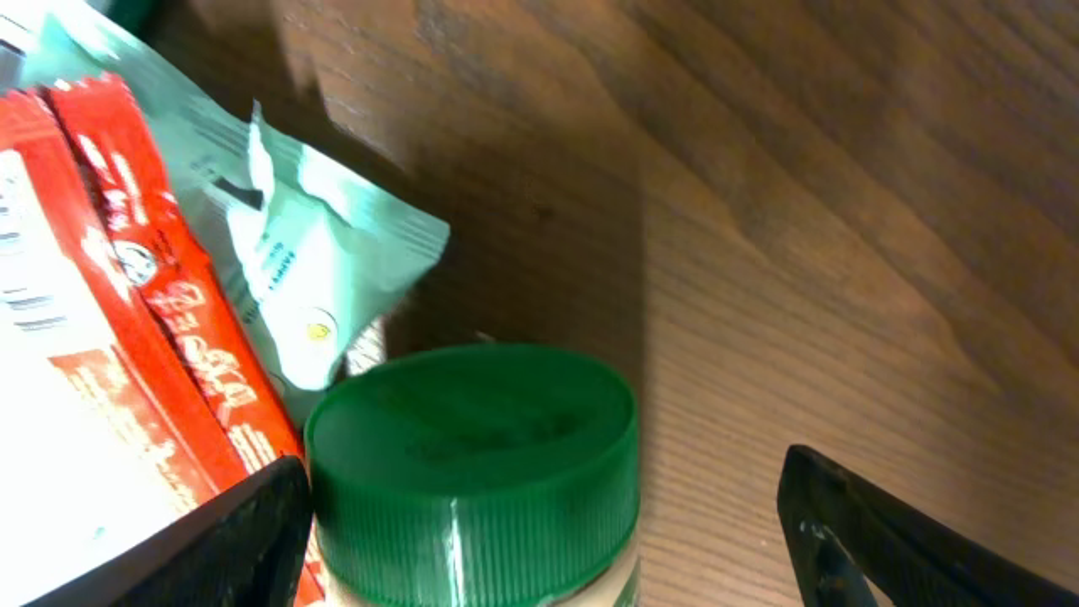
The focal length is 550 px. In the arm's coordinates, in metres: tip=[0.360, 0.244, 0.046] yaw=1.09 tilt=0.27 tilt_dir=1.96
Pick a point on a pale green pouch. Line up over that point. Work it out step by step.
Pale green pouch: at (321, 245)
Going straight down, the gripper lands at: (533, 501)
Offset right in the picture: about -0.038 m
Offset up in the picture: about 0.041 m
Picture right, in the arm's axes = (cos(yaw), sin(yaw)) = (cos(1.09), sin(1.09)) = (0.462, 0.887)
Picture up, in the arm's axes = (-sin(yaw), cos(yaw)) = (-0.887, 0.462)
Move = offset right * picture right + offset up * picture up = -0.038 * (0.462, 0.887) + 0.041 * (-0.887, 0.462) = (-0.054, -0.015) m
Goal = tip + move = (0.360, 0.244) + (-0.054, -0.015) = (0.306, 0.229) m
Distance to move = sqrt((-0.054)^2 + (-0.015)^2) = 0.056 m
Lined up before moving (within 0.02 m)? 0.056 >= 0.02, so no
